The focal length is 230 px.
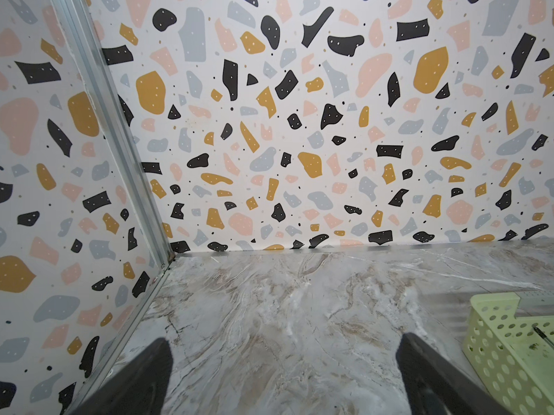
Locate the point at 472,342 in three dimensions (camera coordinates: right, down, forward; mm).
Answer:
(251, 162, 284)

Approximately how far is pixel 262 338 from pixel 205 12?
48.9 centimetres

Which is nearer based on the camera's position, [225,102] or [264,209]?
[225,102]

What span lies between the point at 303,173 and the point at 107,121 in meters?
0.372

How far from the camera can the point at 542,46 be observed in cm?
38.3

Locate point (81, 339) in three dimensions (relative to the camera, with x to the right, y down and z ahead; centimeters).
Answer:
(-30.9, 19.5, 37.0)

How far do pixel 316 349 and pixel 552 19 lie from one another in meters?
0.607

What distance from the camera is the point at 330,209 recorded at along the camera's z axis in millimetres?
525

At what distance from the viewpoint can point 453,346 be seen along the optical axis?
315 mm

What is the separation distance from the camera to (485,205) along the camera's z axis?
502 mm

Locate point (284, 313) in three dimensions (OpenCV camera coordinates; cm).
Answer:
(1.3, 16.9, 39.1)

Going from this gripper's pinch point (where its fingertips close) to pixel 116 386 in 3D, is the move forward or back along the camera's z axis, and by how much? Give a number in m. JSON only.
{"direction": "back", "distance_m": 0.024}

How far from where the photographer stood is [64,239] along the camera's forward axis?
36.0cm

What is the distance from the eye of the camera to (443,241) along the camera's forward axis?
1.784 feet

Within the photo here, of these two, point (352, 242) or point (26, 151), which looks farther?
point (352, 242)

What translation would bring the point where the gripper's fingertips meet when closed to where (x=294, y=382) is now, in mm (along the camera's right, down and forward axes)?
(21, 160, 205)

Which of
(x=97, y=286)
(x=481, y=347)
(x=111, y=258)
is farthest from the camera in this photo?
(x=111, y=258)

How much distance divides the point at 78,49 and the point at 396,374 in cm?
64.9

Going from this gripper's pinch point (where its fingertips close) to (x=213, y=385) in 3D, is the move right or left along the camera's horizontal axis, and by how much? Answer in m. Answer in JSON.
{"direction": "left", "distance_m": 0.086}

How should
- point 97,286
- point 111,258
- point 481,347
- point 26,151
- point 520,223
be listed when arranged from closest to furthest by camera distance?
point 481,347
point 26,151
point 97,286
point 111,258
point 520,223

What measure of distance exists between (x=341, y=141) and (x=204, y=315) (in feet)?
1.293

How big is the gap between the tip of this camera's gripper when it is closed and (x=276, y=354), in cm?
28.0

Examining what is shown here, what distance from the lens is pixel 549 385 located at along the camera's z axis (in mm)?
263

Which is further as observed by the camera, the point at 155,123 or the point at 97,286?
the point at 155,123

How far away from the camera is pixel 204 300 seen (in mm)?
433

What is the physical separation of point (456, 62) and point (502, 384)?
0.447 meters

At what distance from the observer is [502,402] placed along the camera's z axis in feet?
0.797
